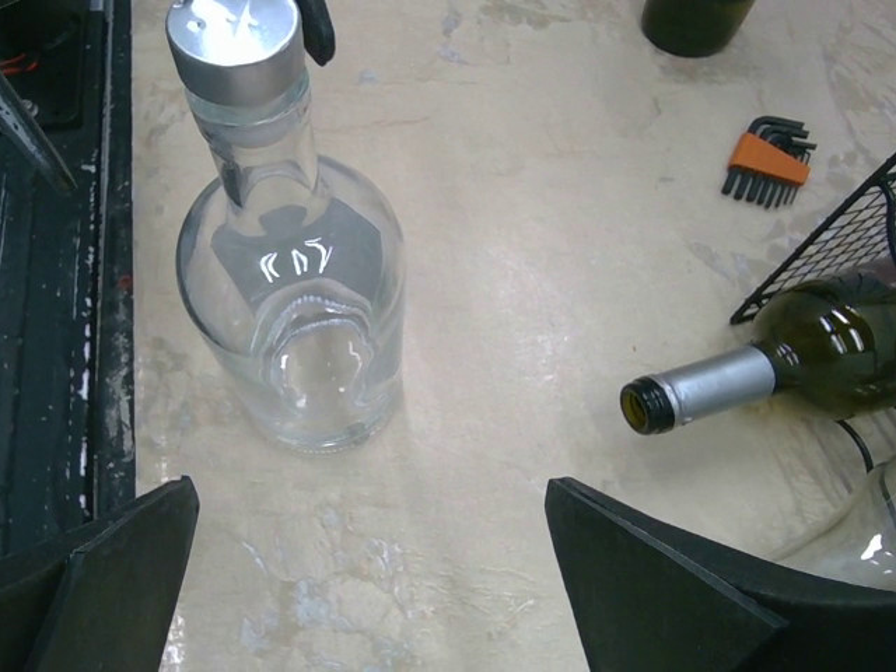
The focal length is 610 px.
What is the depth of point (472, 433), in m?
0.347
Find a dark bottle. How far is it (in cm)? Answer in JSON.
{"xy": [689, 27], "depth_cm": 45.2}
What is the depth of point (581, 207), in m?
0.414
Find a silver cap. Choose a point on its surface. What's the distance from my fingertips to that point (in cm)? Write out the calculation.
Where the fingertips would meet: at (370, 493), depth ≈ 14.6 cm
Silver cap: at (235, 38), depth ≈ 14.3 cm
Ahead = object depth - fingertip depth = 14.3 - 14.6 = -0.3 cm
Right of the fingertips ≈ -3.2 cm
Down from the fingertips ≈ -10.8 cm
Straight-line distance = √(ahead² + right² + down²) = √((-0.3)² + (-3.2)² + (-10.8)²) = 11.3 cm
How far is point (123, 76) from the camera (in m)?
0.473
